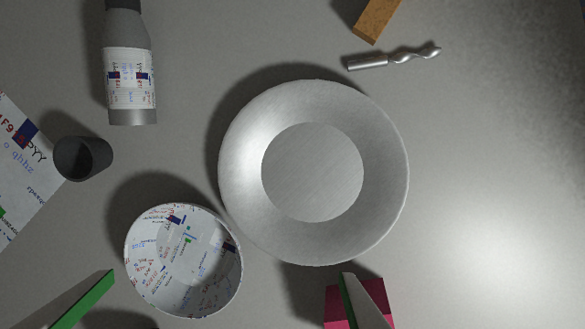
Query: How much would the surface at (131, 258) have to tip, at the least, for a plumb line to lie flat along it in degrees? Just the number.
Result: 15
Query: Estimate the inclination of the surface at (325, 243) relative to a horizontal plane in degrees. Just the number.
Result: 27
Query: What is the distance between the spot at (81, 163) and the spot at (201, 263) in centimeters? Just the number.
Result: 17
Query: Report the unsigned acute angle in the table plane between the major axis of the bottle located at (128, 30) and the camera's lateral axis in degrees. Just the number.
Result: 90
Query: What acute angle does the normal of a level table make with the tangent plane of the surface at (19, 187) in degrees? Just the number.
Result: 90
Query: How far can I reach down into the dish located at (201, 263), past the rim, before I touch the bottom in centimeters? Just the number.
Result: 3
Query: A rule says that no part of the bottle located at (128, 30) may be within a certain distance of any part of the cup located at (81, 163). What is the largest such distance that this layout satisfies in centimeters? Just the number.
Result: 3
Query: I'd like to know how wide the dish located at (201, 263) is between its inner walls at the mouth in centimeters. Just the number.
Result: 12
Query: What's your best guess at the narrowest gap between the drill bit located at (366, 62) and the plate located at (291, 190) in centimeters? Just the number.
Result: 2
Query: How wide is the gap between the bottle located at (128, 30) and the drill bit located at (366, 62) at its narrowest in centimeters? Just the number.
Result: 18
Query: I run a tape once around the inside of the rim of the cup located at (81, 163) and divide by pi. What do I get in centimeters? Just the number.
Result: 4
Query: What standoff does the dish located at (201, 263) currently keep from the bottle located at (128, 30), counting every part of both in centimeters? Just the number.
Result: 8
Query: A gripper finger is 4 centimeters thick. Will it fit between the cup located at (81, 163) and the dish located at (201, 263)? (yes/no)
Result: Yes.
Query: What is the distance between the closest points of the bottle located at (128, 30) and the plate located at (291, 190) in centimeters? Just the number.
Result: 7
